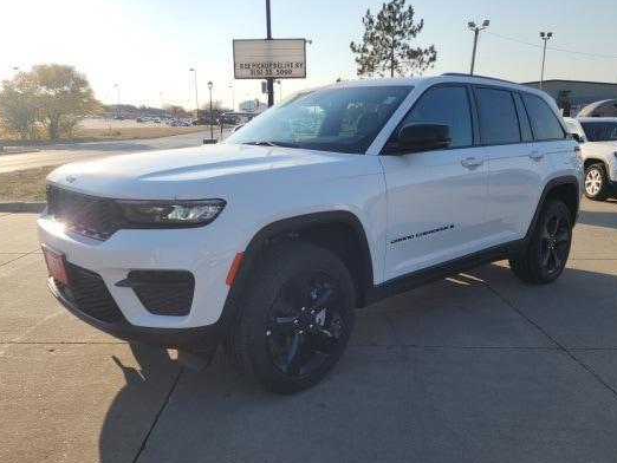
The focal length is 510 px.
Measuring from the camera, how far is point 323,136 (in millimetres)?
3504

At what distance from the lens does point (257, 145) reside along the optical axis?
3645 millimetres

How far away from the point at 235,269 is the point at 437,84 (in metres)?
2.17

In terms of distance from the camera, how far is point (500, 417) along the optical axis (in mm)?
2786

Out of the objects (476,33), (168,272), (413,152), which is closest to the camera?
(168,272)

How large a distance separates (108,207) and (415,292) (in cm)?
308

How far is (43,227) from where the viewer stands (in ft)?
10.1

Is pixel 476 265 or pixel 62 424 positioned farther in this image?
pixel 476 265

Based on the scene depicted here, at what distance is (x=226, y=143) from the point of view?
13.1 ft

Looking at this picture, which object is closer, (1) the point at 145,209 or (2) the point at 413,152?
(1) the point at 145,209

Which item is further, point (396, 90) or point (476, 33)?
point (476, 33)

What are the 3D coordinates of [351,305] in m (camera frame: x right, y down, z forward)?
(0.26, 0.45, 3.14)

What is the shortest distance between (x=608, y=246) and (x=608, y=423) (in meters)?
4.69

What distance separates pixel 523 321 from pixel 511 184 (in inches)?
44.1

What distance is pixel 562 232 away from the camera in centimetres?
513

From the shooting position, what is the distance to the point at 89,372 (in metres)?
3.28

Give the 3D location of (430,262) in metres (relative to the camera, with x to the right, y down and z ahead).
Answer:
(0.87, 0.22, 3.64)

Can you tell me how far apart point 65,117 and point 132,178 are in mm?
48896

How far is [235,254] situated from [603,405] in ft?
7.35

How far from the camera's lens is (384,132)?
326cm

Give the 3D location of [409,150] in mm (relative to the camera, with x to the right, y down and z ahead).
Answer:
(638, -512, 3217)

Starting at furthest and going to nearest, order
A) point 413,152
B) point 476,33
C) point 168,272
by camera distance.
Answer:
point 476,33 > point 413,152 > point 168,272

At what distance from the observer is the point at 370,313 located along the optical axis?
4.30 metres
